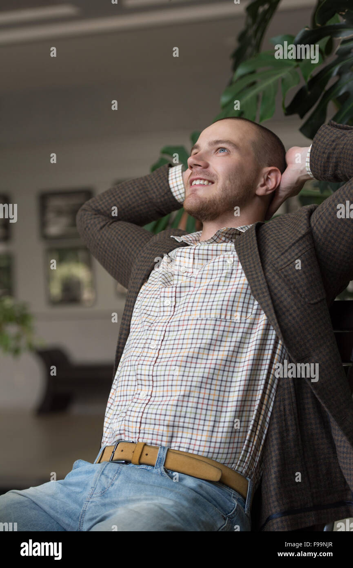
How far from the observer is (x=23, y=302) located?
7.03 meters

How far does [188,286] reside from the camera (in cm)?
121

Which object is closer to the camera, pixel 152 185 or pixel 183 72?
pixel 152 185

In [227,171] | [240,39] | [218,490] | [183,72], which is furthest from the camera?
[183,72]

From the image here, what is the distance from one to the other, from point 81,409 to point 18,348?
0.97 metres

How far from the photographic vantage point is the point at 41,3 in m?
4.54

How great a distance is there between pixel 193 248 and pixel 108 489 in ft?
1.72

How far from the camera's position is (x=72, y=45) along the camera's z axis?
5230 millimetres

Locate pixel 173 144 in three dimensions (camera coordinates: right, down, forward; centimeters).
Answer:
(-3, -155, 642)

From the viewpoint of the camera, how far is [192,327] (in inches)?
44.1

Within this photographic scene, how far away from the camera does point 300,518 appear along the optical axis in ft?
3.42

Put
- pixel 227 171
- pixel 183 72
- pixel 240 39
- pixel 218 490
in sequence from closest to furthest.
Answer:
pixel 218 490
pixel 227 171
pixel 240 39
pixel 183 72

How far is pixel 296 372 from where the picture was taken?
3.55 ft

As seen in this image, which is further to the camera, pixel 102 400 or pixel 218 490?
pixel 102 400

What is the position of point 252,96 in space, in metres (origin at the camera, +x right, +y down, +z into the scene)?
(0.24, -0.59, 1.80)

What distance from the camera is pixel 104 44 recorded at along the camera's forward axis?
525 centimetres

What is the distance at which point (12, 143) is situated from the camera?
7.08 metres

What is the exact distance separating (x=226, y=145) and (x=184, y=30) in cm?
419

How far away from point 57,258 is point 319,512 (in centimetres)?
611

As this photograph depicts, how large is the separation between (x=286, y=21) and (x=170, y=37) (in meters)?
1.03

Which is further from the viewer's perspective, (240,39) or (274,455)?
(240,39)

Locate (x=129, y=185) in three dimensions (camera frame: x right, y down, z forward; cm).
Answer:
(-13, -27, 159)

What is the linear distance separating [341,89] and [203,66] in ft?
15.2
